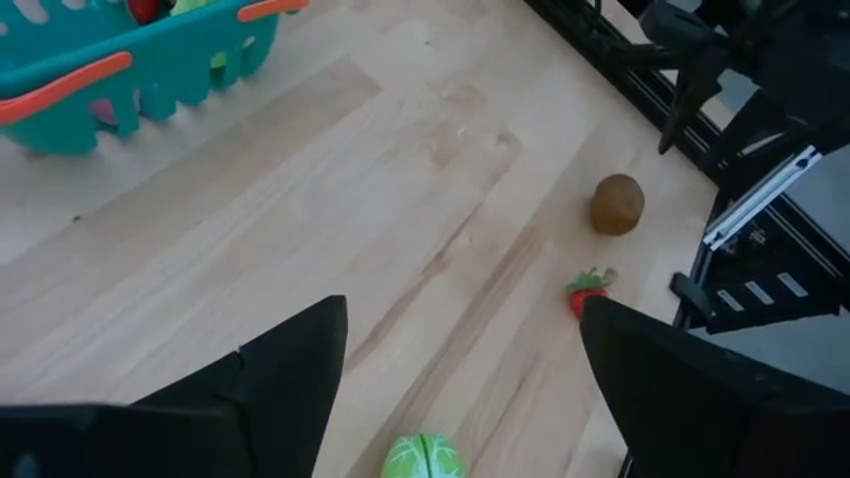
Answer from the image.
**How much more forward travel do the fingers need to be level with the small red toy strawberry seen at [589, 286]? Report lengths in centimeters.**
around 25.9 centimeters

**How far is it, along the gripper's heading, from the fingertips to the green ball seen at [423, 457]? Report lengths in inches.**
around 4.0 inches

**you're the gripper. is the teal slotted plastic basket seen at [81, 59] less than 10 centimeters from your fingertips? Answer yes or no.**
no

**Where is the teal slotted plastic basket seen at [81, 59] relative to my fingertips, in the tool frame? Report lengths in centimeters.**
17.9 centimeters to the left, 6.9 centimeters up, 12.7 centimeters forward

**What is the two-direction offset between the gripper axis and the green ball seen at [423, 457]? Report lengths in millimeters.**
14 millimeters to the left, 155 millimeters down

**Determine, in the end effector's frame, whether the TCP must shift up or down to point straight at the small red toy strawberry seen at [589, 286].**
down

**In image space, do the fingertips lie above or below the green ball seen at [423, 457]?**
above

